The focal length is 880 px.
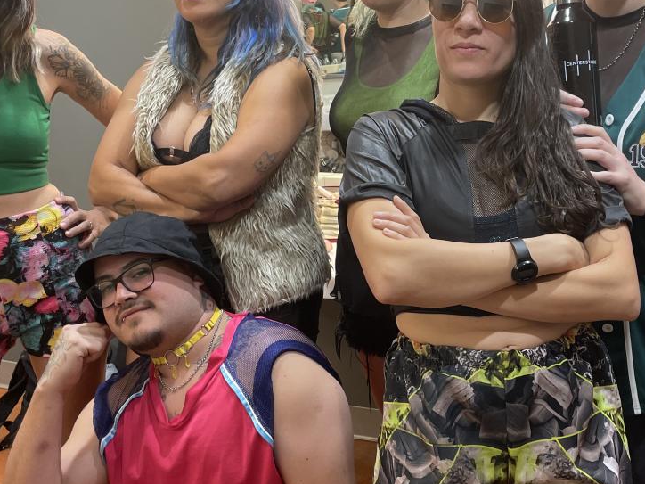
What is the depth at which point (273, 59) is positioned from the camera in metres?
1.96

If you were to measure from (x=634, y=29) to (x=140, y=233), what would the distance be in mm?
967

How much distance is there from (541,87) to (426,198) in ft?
0.83

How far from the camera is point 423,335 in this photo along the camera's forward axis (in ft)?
4.62

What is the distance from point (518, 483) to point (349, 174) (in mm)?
570

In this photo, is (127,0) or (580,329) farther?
(127,0)

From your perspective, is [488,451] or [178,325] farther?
[178,325]

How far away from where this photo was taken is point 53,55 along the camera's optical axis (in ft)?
7.47

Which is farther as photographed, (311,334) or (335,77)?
(335,77)

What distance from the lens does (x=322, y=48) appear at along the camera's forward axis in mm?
3081

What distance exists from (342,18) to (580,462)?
6.77 ft

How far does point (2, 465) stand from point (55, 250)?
1.74 metres

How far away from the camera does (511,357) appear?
1.34 metres

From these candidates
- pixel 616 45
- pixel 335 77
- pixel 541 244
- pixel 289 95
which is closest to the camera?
pixel 541 244

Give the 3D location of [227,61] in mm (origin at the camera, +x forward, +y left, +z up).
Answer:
(1971, 202, 391)

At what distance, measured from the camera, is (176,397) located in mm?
1701

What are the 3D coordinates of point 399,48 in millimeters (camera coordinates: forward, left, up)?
(2115, -187, 463)

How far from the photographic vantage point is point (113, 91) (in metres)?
2.47

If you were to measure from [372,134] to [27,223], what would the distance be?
1036 millimetres

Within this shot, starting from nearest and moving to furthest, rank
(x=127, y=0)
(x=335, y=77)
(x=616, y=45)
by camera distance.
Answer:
(x=616, y=45)
(x=335, y=77)
(x=127, y=0)

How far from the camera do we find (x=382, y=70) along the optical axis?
2.12 m

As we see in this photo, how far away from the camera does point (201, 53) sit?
6.82 feet

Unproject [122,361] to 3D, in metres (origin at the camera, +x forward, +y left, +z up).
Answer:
(2.39, 0.52, -0.32)
